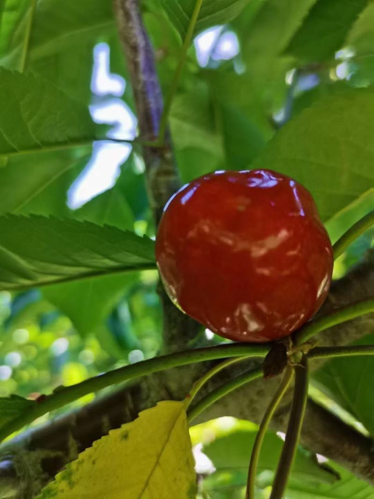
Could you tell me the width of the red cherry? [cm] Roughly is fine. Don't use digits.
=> two centimetres
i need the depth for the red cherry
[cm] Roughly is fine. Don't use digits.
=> ten centimetres
